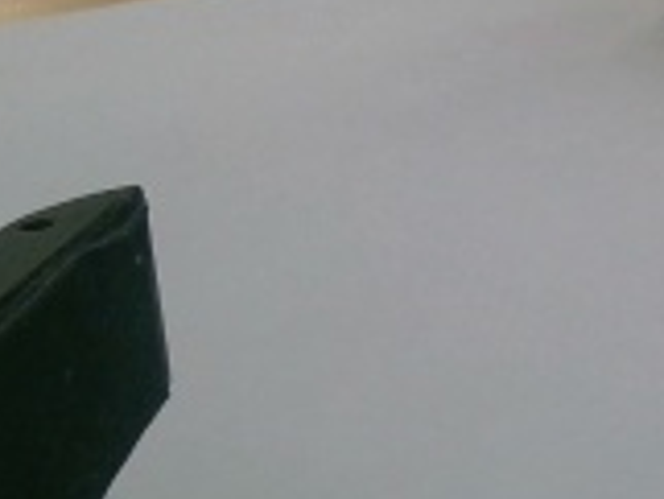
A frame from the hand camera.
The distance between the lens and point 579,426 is 0.22 m.
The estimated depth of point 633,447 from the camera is 0.21 m.
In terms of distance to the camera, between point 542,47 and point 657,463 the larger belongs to point 542,47.
